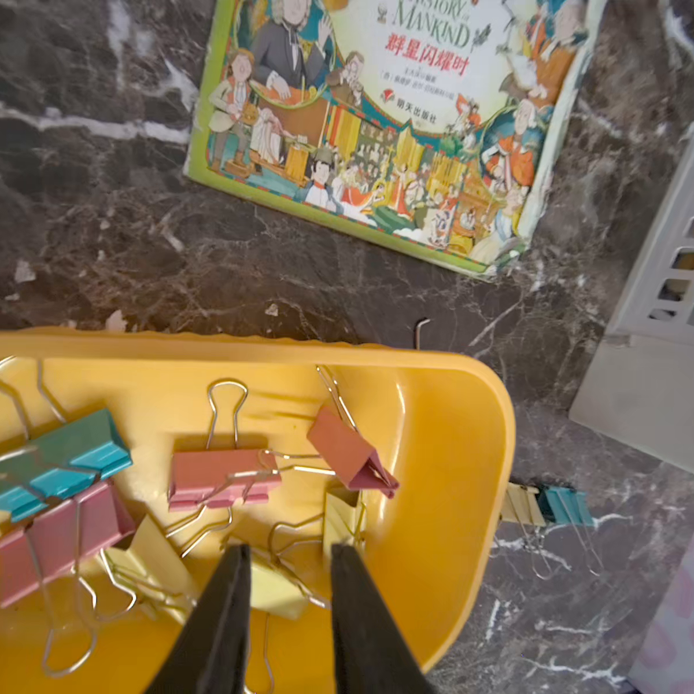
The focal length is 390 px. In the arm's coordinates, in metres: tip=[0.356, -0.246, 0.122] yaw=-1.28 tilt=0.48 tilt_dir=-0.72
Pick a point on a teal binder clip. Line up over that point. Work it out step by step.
Teal binder clip: at (74, 456)
Going straight down, the gripper lands at: (205, 412)
Error right in the image: about -0.054 m
Error up in the image: about -0.003 m
Image right, in the arm's axes = (cos(yaw), sin(yaw)) = (cos(-1.28), sin(-1.28)) = (0.287, -0.958)
Image up, in the arm's axes = (-sin(yaw), cos(yaw)) = (0.958, 0.287)
Move = error right * image right + error up * image up = -0.054 * (0.287, -0.958) + (-0.003) * (0.958, 0.287) = (-0.018, 0.051) m
Goal = tip + move = (0.356, -0.246) + (-0.018, 0.051) = (0.338, -0.195) m
Distance to move = sqrt((-0.018)^2 + 0.051^2) = 0.054 m
Lined up before moving (within 0.02 m)? 0.054 >= 0.02, so no
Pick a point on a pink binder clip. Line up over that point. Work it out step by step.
Pink binder clip: at (217, 478)
Going straight down, the gripper lands at: (205, 412)
Error right in the image: about 0.001 m
Error up in the image: about -0.024 m
Image right, in the arm's axes = (cos(yaw), sin(yaw)) = (cos(-1.28), sin(-1.28)) = (0.287, -0.958)
Image up, in the arm's axes = (-sin(yaw), cos(yaw)) = (0.958, 0.287)
Move = error right * image right + error up * image up = 0.001 * (0.287, -0.958) + (-0.024) * (0.958, 0.287) = (-0.023, -0.008) m
Goal = tip + move = (0.356, -0.246) + (-0.023, -0.008) = (0.333, -0.254) m
Distance to move = sqrt((-0.023)^2 + (-0.008)^2) = 0.024 m
Lined up before moving (within 0.02 m)? 0.024 >= 0.02, so no
